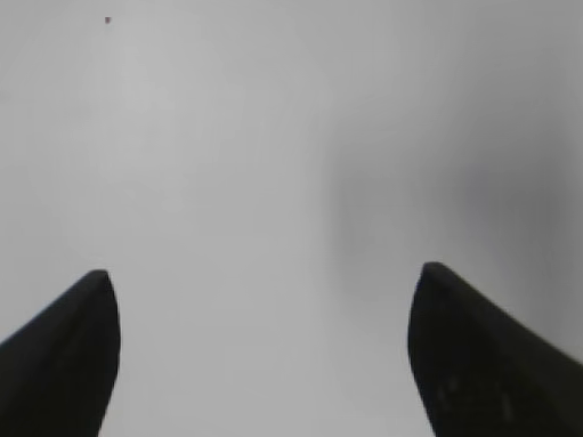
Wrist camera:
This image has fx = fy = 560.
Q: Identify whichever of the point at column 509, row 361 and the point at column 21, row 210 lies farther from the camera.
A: The point at column 21, row 210.
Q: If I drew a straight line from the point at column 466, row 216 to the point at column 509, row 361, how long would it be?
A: 9.5 in.
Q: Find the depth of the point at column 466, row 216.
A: 12.4 in.
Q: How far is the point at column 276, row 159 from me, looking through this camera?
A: 12.1 in.
